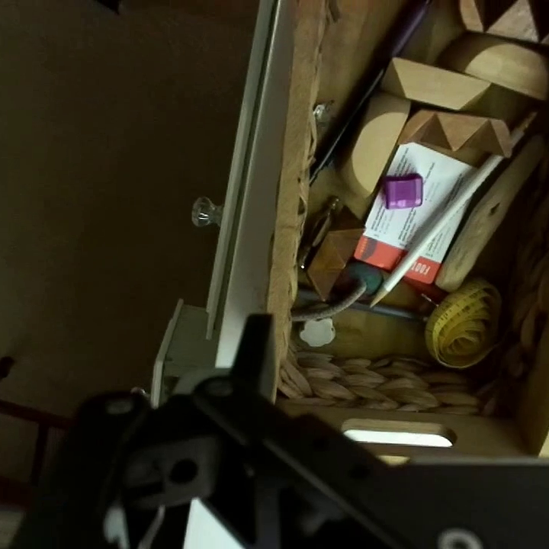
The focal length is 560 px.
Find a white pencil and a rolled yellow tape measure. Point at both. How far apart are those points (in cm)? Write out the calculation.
White pencil: pixel (435, 229), depth ≈ 39.8 cm
Rolled yellow tape measure: pixel (460, 328), depth ≈ 42.0 cm
Difference across the image ≈ 7.6 cm
Depth difference = 42.0 - 39.8 = 2.2 cm
Distance = √(difference across the image² + depth difference²) = √(7.6² + 2.2²) = 7.9 cm
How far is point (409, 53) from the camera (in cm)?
35.6
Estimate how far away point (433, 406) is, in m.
0.400
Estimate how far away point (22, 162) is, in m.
1.292
